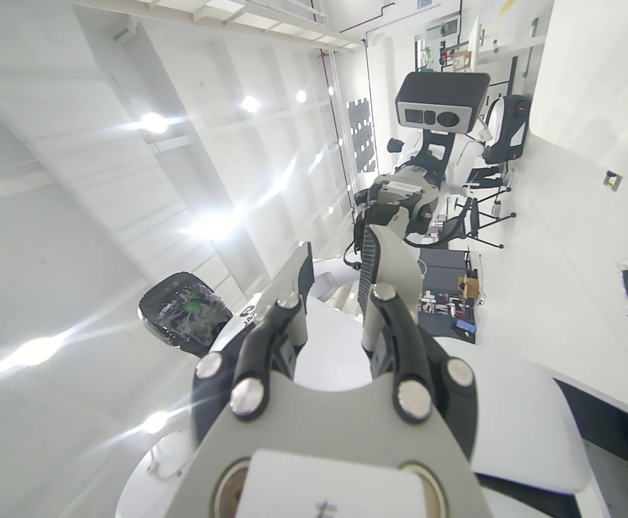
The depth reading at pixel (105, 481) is 2.55 metres.
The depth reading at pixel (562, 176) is 1.73 metres.
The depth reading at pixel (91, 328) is 2.56 metres.
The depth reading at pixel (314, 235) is 6.77 metres.
